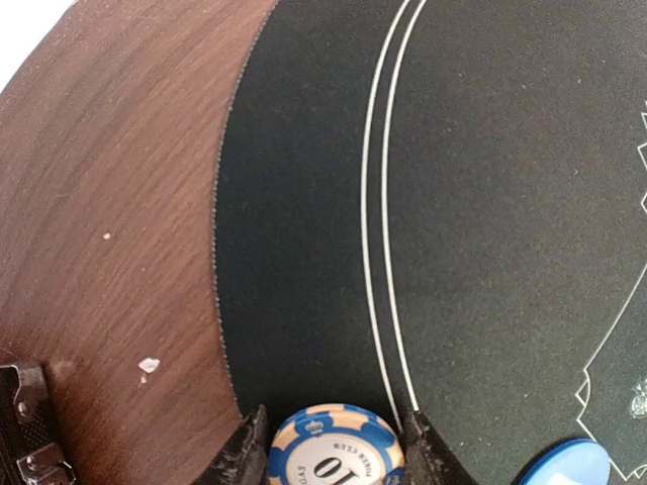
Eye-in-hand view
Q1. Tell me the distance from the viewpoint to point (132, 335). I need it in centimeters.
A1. 10.1

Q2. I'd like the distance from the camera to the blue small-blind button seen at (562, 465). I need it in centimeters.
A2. 9.0

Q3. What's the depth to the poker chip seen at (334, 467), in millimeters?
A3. 82

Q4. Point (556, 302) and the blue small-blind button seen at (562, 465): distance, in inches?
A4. 2.5

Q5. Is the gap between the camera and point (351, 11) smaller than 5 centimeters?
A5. no

